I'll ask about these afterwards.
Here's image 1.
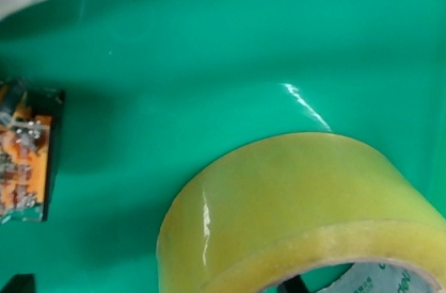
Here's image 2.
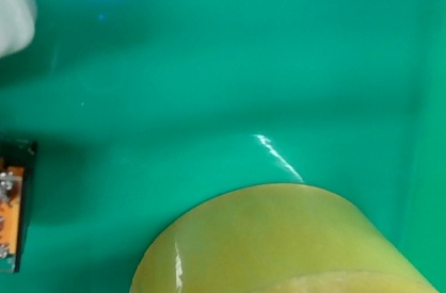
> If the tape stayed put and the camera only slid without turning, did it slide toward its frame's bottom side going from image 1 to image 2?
No.
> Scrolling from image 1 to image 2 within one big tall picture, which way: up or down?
Up.
